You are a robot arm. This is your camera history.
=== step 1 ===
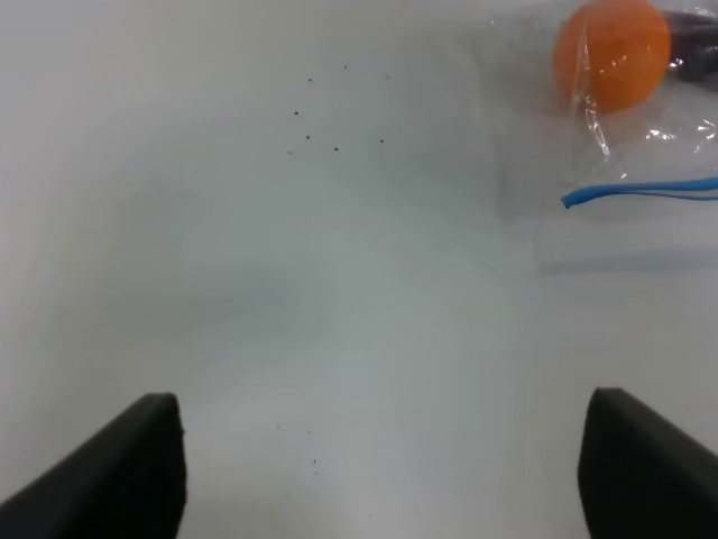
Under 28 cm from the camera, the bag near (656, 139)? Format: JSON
{"result": false}
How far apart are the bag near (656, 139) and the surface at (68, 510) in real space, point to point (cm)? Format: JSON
{"result_cm": 52.0}
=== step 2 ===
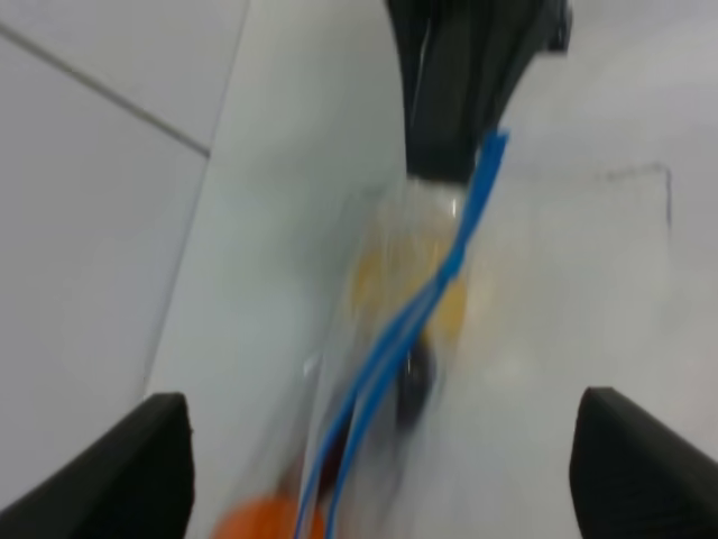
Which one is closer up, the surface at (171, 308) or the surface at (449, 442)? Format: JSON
{"result": "surface at (449, 442)"}
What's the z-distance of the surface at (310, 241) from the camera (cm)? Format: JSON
{"result_cm": 55.8}
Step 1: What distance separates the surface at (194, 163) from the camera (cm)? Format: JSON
{"result_cm": 49.4}
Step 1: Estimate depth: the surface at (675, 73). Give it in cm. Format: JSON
{"result_cm": 54.6}
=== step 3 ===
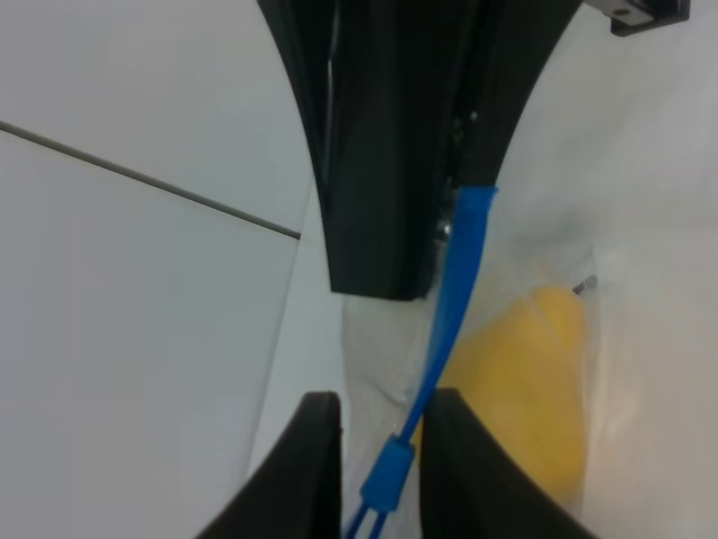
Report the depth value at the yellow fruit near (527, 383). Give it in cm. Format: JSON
{"result_cm": 32.7}
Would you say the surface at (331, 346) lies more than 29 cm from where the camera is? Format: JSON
{"result": true}
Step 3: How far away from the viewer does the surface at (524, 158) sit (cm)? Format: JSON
{"result_cm": 40.7}
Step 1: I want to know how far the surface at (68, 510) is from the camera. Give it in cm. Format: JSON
{"result_cm": 8.4}
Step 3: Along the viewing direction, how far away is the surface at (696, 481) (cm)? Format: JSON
{"result_cm": 25.8}
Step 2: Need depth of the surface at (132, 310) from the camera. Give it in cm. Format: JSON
{"result_cm": 61.0}
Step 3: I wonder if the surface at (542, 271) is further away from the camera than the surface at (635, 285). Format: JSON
{"result": true}
